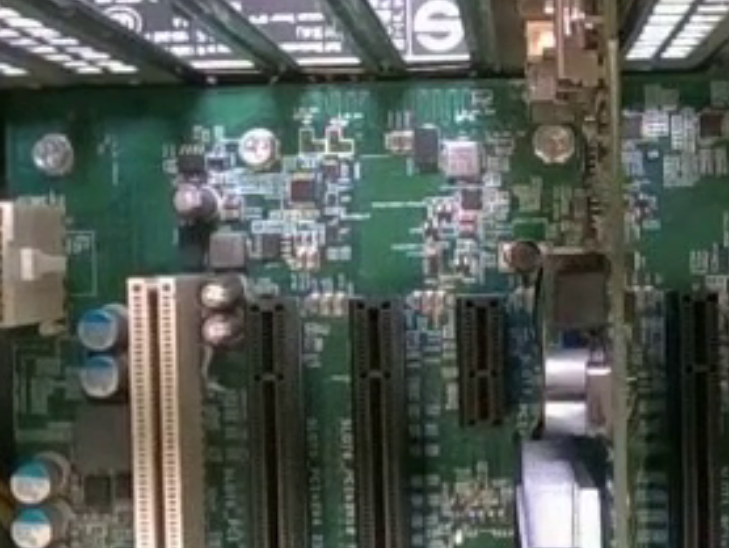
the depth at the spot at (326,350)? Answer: 20.5 cm
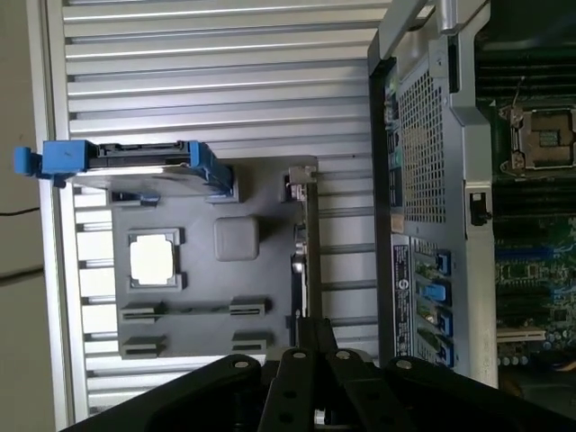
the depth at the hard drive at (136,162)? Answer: 22.3 cm
